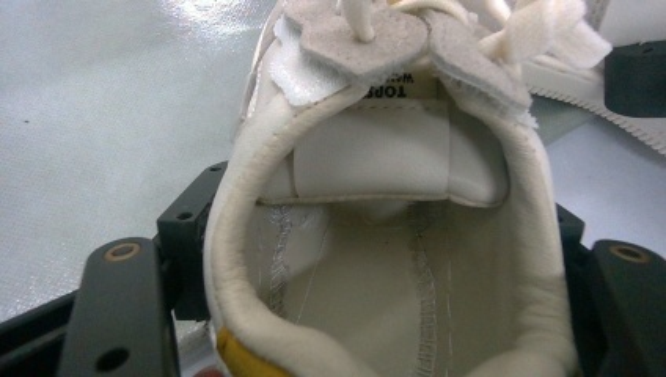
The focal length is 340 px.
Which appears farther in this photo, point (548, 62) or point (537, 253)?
point (548, 62)

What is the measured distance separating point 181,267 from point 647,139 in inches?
7.08

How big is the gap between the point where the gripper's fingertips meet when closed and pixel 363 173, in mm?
37

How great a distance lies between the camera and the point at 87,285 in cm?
5.8

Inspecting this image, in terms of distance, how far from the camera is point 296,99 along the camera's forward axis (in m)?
0.064

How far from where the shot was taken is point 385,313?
97 mm

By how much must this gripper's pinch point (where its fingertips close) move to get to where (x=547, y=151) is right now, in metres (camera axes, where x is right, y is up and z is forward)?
(0.085, 0.011, 0.034)

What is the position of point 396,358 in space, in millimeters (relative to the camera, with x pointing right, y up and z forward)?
(17, -46, 92)

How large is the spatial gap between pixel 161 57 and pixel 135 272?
0.122 metres

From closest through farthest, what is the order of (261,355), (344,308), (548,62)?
(261,355) → (344,308) → (548,62)

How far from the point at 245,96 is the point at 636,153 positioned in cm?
16.6

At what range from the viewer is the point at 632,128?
141 millimetres

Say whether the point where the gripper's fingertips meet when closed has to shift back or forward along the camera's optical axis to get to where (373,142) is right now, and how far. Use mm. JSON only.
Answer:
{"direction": "back", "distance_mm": 37}

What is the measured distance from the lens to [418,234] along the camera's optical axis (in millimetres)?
102

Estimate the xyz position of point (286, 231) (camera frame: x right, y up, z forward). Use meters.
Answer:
(-0.014, -0.013, 0.101)

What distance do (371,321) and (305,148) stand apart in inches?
2.17

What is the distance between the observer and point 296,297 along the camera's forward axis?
98 millimetres

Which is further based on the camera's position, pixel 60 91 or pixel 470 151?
pixel 60 91

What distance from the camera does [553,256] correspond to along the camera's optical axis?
6.3 centimetres

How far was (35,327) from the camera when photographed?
6.1 cm

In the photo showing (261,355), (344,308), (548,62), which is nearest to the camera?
(261,355)

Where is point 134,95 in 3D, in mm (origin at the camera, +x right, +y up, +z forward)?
(-84, 39, 142)

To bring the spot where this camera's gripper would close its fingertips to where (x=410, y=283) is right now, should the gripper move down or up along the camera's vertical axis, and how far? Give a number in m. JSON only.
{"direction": "down", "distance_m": 0.032}

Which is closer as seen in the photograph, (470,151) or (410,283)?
(470,151)

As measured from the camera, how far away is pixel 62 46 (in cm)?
15.0

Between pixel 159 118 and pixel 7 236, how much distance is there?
0.065 m

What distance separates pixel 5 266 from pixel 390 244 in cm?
12.8
